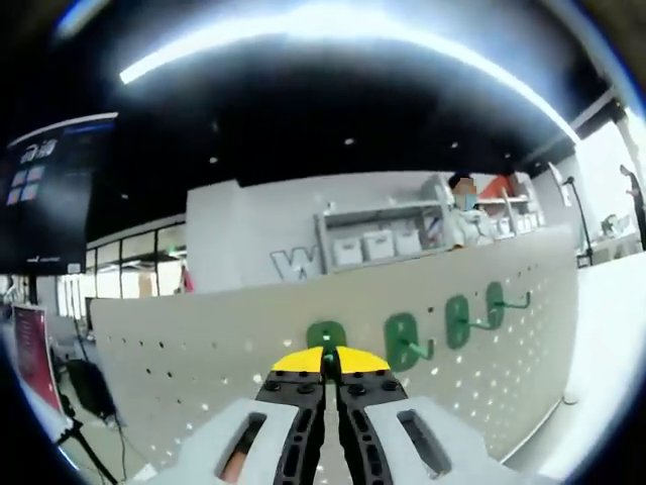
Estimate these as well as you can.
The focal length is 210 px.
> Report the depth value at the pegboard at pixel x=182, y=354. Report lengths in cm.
It's 11.7 centimetres away.
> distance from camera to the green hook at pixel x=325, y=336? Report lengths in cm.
Close to 12.3 centimetres.
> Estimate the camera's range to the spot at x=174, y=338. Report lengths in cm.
About 11.8 centimetres from the camera.
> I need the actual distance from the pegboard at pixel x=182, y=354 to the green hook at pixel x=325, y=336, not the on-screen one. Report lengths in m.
About 0.108 metres apart.
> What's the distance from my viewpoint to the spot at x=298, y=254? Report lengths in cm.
I'd say 267.3 centimetres.
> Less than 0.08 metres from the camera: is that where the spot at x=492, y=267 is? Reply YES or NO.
NO
